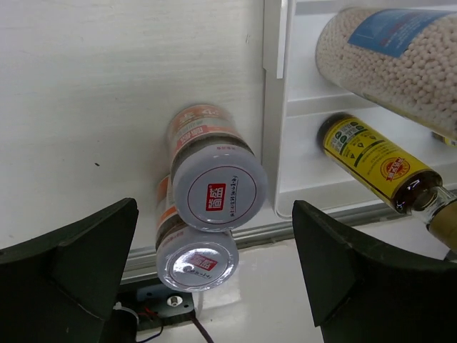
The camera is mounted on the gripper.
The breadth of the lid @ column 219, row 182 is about 0.06 metres.
